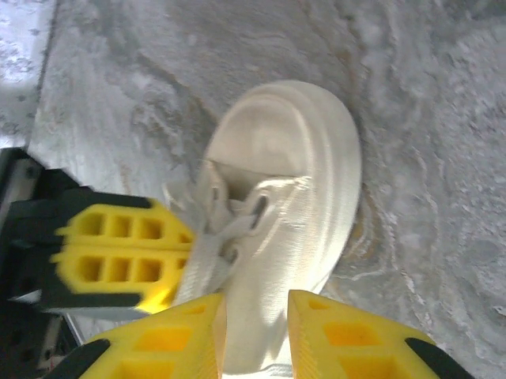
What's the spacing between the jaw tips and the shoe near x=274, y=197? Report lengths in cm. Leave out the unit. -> 6.2
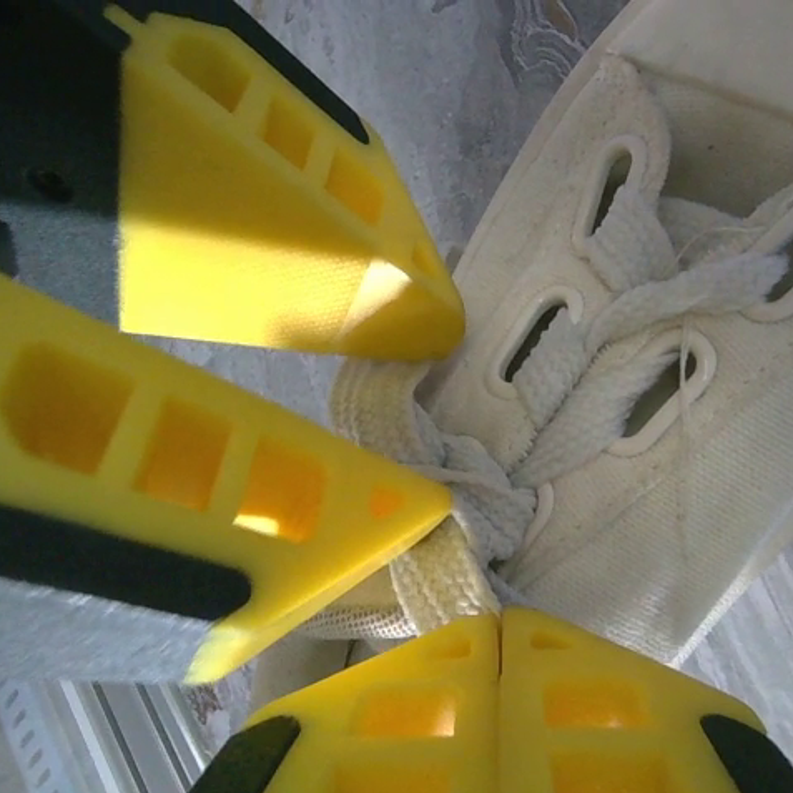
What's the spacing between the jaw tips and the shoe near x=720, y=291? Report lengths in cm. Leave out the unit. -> 6.3
